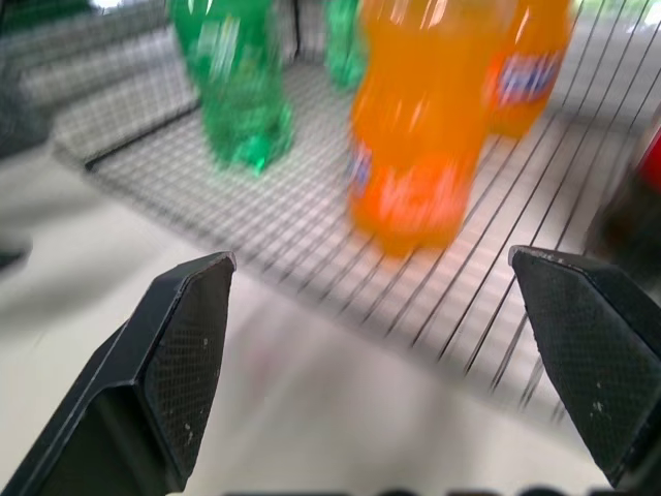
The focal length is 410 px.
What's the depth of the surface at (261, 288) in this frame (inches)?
8.5 in.
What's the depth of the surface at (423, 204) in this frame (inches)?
7.9 in.
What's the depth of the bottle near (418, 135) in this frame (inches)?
6.9 in.
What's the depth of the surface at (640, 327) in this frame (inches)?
2.5 in.
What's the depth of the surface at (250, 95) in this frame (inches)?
10.0 in.
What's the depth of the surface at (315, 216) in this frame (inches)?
10.2 in.
